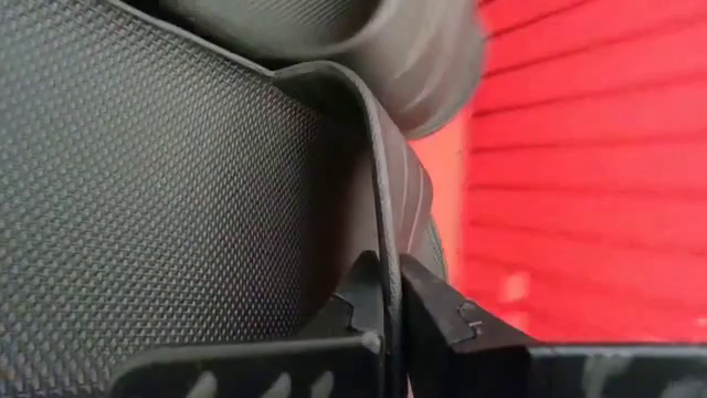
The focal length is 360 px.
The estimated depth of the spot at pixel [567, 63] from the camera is 247 millimetres.
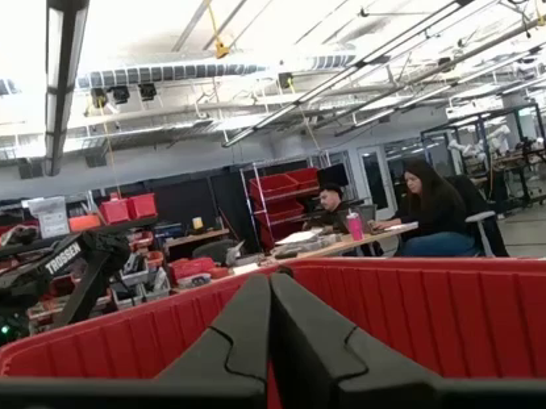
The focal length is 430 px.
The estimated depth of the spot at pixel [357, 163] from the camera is 5265 millimetres.
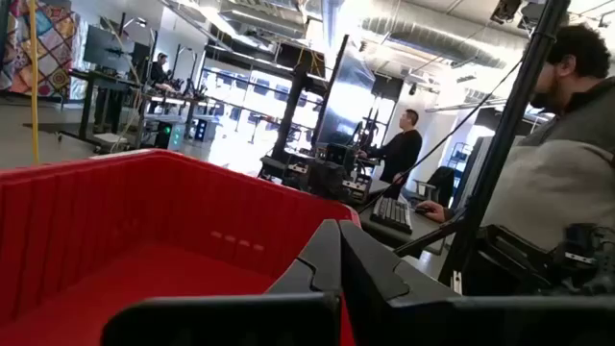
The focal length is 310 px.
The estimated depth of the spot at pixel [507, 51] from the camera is 3870 millimetres.
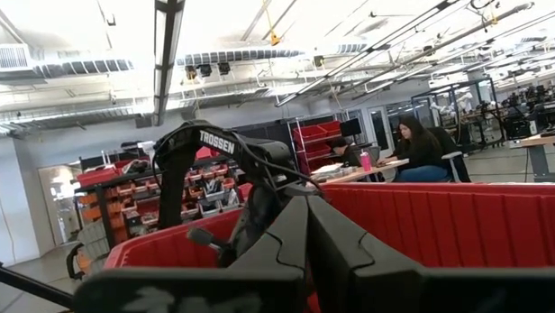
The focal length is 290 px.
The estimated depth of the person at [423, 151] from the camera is 2894 millimetres.
